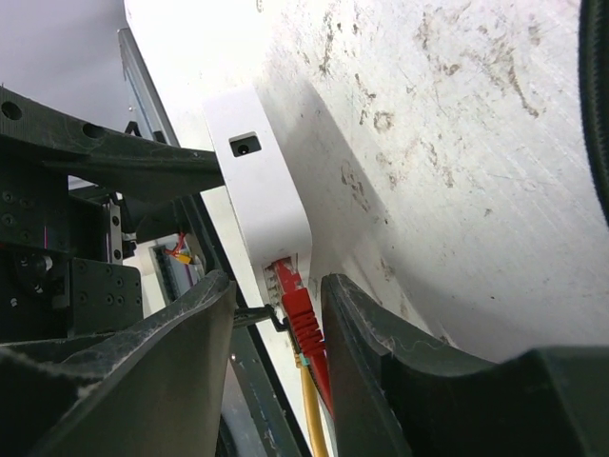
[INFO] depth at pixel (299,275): 15.4 cm.
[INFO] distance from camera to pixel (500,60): 9.6 cm.
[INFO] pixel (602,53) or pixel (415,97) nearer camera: Pixel (602,53).
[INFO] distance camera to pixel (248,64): 22.2 cm.
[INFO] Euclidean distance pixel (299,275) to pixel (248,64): 13.0 cm.
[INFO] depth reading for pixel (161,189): 22.1 cm.
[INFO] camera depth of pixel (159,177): 20.4 cm.
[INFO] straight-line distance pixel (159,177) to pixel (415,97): 13.4 cm.
